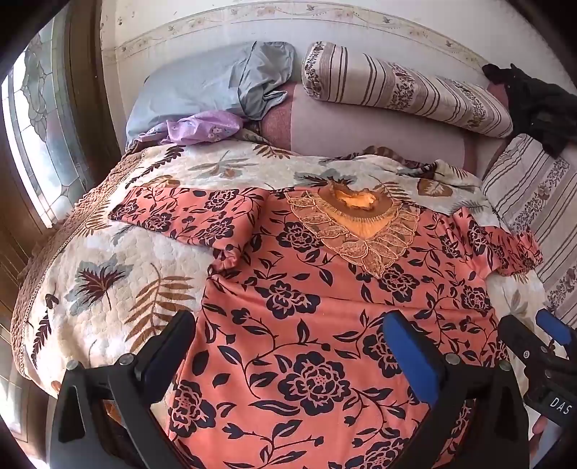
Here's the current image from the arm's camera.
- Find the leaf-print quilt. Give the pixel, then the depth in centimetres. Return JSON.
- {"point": [108, 271], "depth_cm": 28.0}
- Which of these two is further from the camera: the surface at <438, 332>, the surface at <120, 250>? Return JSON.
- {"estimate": "surface at <120, 250>"}
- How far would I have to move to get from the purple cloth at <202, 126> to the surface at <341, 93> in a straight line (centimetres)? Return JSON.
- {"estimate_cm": 38.9}
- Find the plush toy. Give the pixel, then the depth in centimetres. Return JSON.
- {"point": null, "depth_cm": null}
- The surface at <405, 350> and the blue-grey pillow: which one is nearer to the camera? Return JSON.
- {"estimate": "surface at <405, 350>"}
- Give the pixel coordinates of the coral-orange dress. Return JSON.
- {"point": [317, 289]}
